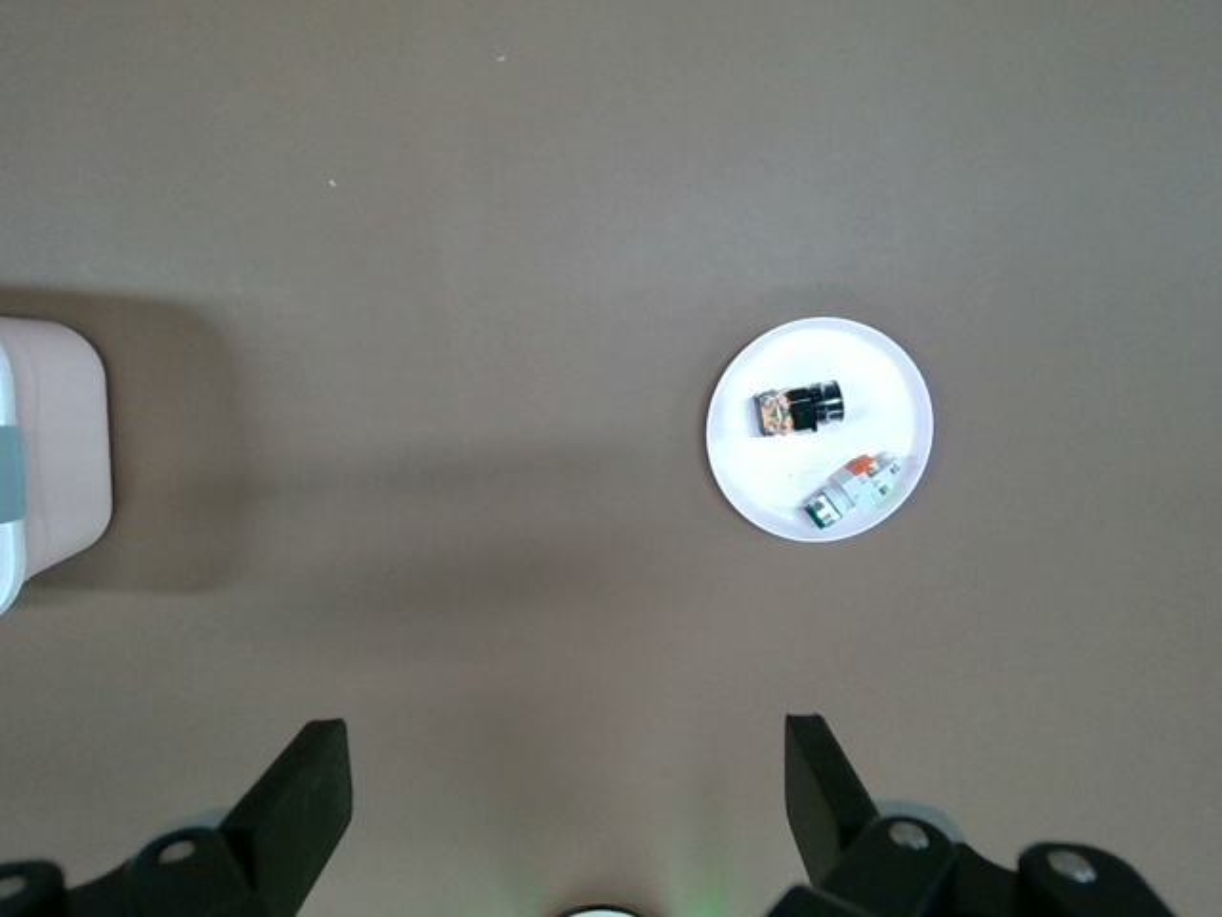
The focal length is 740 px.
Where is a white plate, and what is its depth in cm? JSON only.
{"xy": [766, 476], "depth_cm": 62.4}
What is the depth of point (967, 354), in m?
0.608
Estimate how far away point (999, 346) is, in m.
0.606
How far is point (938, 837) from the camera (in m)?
0.103
